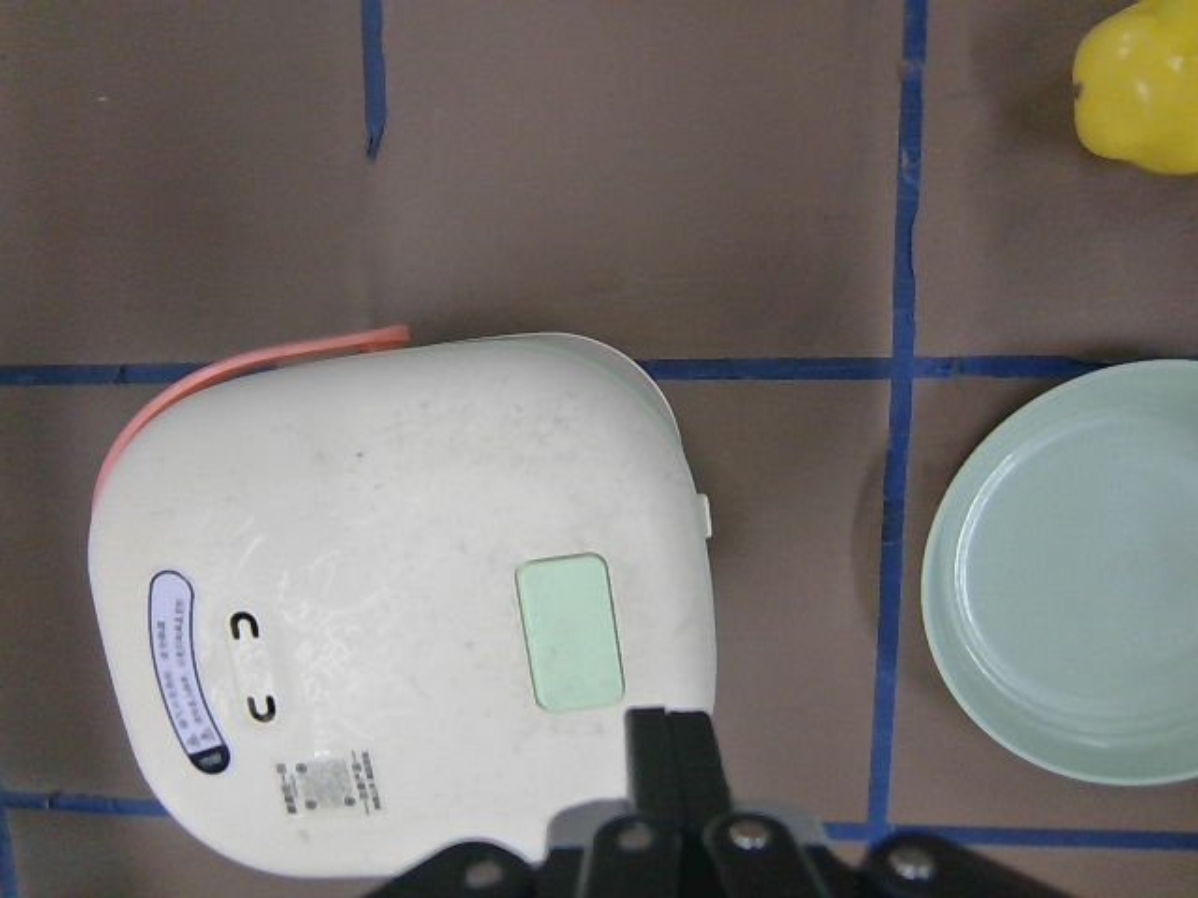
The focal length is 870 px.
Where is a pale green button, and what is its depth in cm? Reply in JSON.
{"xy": [571, 640], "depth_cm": 24.4}
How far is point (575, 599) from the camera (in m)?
0.242
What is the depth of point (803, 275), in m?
0.403
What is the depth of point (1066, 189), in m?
0.387
